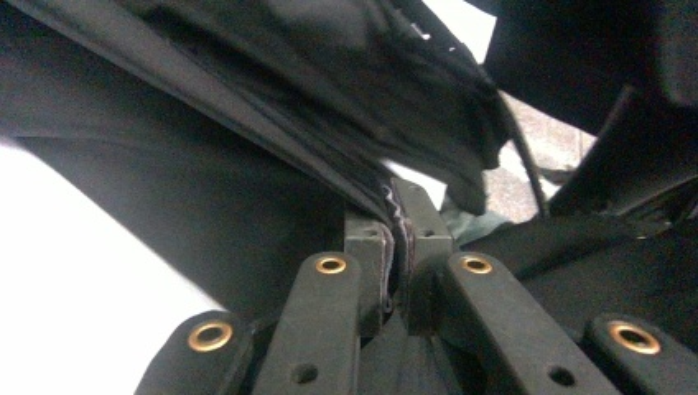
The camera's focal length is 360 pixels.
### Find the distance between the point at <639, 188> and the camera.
Close to 364 mm.

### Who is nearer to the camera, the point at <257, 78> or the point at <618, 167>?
The point at <257, 78>, it seems.

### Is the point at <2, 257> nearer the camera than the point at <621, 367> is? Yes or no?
no

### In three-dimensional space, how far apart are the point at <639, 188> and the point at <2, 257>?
About 481 mm.

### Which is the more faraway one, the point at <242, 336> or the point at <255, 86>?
The point at <255, 86> is further away.

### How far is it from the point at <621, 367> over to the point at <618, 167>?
388 mm

